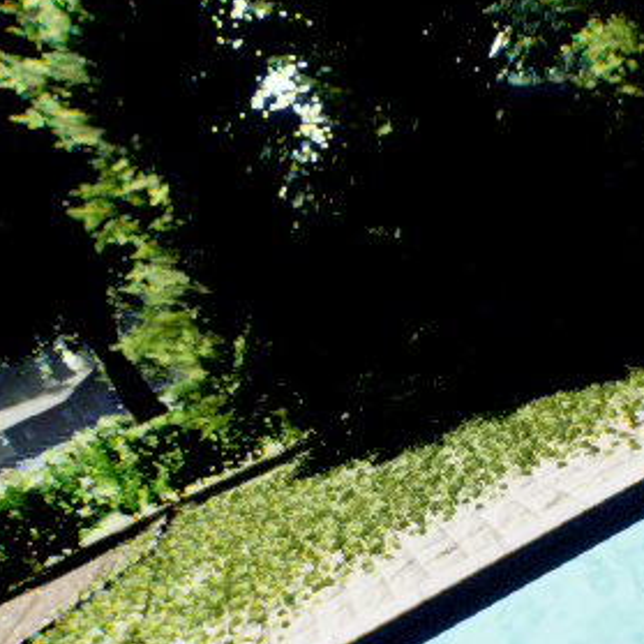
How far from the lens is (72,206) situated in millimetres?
30904

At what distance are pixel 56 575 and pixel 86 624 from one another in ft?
17.4

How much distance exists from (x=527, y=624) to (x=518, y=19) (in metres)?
27.7

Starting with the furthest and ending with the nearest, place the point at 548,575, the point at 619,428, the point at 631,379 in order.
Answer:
the point at 631,379
the point at 619,428
the point at 548,575

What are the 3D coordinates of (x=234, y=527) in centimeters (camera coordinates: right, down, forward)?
(-136, 327, 1159)

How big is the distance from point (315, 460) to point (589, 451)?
7.02 metres

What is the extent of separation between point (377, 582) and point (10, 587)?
1216 centimetres

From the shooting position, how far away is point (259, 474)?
1530 cm

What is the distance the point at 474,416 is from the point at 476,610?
5.26m

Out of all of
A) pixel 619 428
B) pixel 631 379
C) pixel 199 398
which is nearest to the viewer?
pixel 619 428

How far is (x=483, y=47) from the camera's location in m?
14.2

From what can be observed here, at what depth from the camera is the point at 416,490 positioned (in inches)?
352

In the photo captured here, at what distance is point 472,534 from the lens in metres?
6.84

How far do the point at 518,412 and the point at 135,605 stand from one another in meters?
5.96

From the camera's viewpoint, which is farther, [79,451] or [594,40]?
[79,451]

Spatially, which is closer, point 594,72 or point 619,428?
point 619,428

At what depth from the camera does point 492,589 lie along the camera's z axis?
6.00 metres

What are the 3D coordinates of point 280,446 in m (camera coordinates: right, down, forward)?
(-0.92, 3.00, 17.46)

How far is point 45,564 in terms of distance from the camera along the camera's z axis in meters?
16.3

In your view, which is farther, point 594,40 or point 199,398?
point 594,40

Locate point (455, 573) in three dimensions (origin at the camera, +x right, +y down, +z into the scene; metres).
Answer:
(1.15, 2.19, 6.05)

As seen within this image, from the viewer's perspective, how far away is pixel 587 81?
1649cm

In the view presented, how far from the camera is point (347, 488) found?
10.6 metres
